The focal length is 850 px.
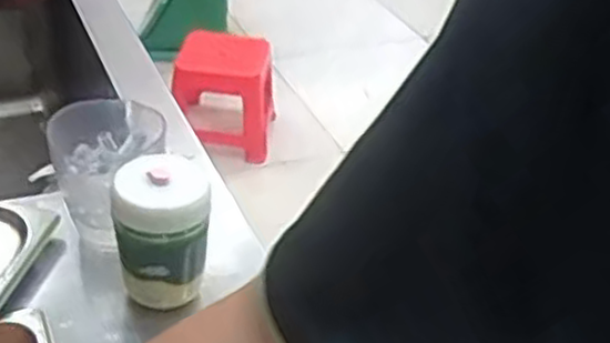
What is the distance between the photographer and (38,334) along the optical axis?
2.151 ft

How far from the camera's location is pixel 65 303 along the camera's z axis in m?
0.73

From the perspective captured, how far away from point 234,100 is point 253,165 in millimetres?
284

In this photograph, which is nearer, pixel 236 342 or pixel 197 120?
pixel 236 342

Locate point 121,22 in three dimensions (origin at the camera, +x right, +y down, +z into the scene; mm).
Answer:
(-298, -242, 1363)

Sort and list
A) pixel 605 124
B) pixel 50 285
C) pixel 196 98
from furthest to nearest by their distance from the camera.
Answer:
pixel 196 98
pixel 50 285
pixel 605 124

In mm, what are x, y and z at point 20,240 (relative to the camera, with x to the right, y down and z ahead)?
(-253, 61, 736)

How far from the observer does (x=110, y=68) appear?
143.5cm

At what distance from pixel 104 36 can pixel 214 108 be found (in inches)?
42.70

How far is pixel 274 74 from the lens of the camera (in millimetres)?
2358

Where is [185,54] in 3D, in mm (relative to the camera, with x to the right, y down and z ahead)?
(-300, -293, 2117)

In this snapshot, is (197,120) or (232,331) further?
(197,120)

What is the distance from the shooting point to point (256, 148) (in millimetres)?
2360

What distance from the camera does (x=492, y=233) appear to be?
26.8cm

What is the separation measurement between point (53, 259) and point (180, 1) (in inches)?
75.93

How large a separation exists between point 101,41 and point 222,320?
108.5 cm

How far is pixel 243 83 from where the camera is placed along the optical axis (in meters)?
2.29

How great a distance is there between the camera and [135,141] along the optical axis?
2.544ft

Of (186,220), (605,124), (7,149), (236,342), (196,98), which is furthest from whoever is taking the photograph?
(196,98)

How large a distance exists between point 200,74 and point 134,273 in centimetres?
151.4

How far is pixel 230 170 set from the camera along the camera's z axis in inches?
90.00

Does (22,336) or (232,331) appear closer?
(232,331)
